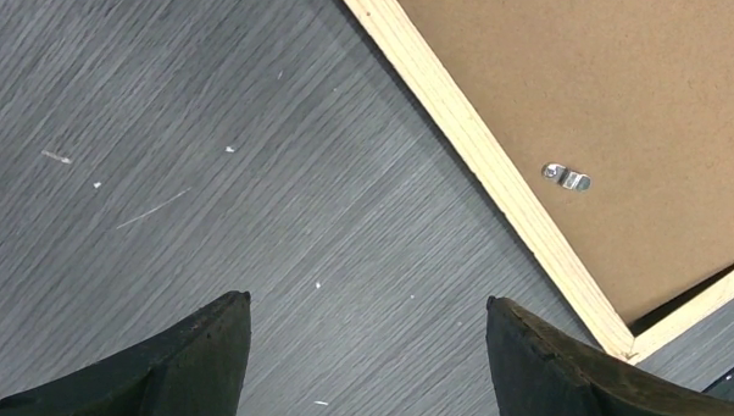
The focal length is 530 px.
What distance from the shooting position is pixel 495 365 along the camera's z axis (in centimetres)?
13.6

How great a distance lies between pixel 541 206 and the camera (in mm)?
228

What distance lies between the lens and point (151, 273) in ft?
0.761

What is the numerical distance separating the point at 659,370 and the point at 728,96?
0.499 ft

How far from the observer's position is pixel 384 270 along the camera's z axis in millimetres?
245

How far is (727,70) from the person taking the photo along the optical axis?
0.734 feet

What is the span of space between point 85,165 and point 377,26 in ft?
0.418

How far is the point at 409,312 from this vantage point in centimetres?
25.5

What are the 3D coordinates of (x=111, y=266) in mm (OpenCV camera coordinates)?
(-111, 26, 229)

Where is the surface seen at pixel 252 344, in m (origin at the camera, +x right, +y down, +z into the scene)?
(-0.055, 0.066, 0.251)

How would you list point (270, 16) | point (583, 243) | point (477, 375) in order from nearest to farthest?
1. point (270, 16)
2. point (583, 243)
3. point (477, 375)

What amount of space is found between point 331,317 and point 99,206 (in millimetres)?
112

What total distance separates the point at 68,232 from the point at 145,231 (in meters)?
0.031

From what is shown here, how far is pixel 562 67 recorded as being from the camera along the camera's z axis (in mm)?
216

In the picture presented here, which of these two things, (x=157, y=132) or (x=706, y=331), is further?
(x=706, y=331)

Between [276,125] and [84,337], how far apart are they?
133 millimetres

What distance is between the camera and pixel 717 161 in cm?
23.7

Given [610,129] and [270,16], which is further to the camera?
[610,129]

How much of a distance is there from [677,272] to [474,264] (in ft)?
0.334

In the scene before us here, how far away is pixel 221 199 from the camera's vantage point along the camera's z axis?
0.224m

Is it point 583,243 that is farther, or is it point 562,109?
point 583,243

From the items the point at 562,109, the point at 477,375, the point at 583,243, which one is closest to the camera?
the point at 562,109

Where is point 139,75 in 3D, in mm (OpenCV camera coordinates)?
(-86, -50, 203)
